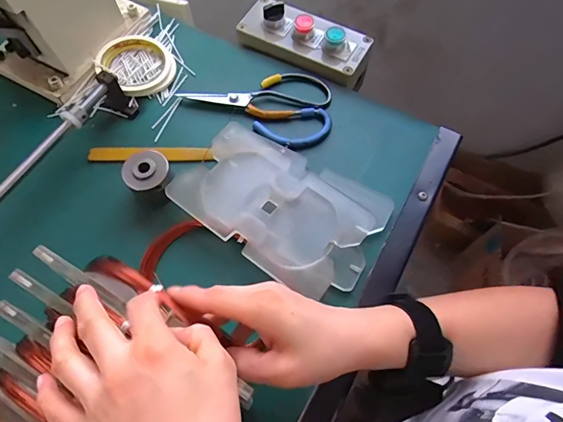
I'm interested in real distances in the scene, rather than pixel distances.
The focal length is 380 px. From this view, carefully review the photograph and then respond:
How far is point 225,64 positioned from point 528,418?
0.52 m

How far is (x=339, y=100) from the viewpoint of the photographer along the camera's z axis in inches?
18.89

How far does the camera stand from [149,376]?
7.96 inches

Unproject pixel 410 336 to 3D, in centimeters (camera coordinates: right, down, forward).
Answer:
(9.3, 9.0, 27.3)

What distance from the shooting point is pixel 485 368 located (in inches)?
11.41

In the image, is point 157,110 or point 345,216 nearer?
point 345,216

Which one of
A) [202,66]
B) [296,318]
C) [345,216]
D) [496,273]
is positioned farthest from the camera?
[496,273]

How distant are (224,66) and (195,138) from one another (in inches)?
6.20

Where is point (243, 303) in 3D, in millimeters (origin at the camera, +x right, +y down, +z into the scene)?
(-25, 61, 251)

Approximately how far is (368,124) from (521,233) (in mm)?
671

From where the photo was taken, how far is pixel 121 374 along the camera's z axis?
0.675 feet

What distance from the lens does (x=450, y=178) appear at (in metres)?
1.40

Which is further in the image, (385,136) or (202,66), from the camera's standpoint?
(202,66)

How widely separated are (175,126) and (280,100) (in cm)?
13.5

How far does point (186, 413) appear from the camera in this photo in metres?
0.20

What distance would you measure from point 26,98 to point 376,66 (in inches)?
40.80

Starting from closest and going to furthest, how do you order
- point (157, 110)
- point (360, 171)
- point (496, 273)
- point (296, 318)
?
point (296, 318) → point (360, 171) → point (157, 110) → point (496, 273)

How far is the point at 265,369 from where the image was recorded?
247 mm

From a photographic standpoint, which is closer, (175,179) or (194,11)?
(175,179)

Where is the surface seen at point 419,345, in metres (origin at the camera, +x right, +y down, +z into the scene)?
(0.099, 0.096, 0.273)

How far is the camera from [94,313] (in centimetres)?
23.5

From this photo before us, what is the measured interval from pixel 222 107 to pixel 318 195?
170 mm

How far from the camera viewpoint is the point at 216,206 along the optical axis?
1.300ft
